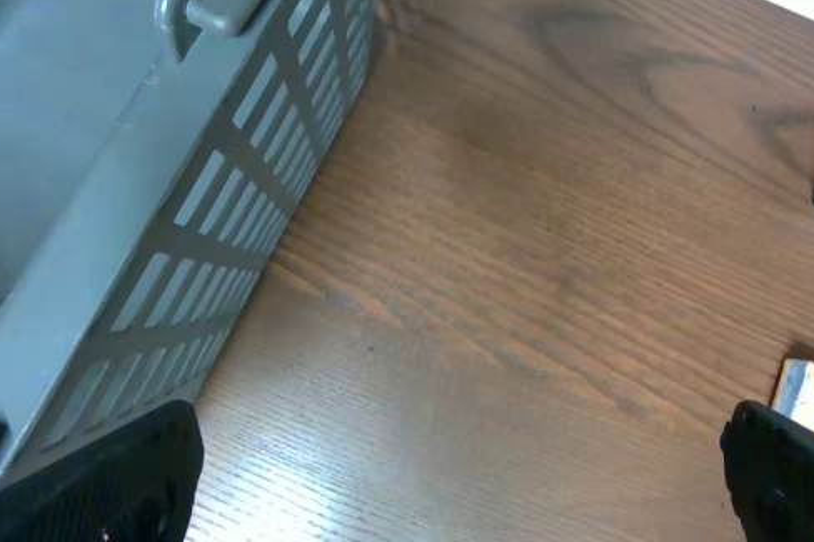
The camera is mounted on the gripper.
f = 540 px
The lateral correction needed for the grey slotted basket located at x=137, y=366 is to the left.
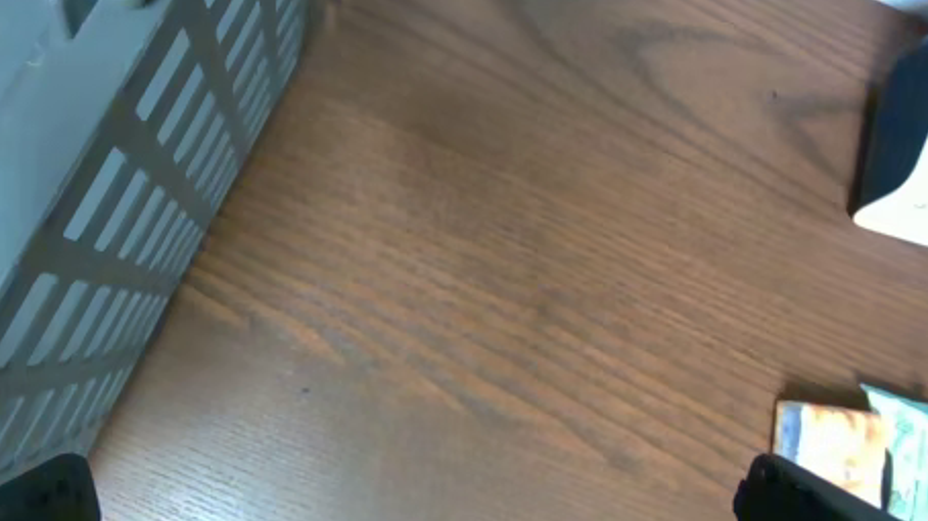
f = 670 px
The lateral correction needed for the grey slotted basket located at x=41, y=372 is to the left.
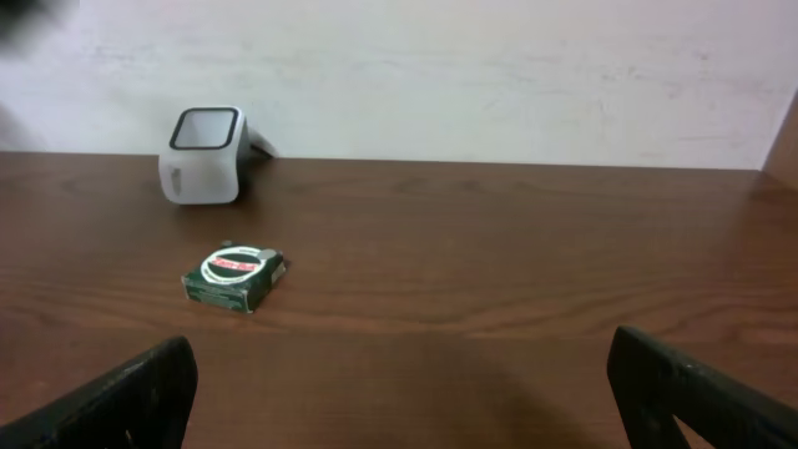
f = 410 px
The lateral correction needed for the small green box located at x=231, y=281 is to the left.
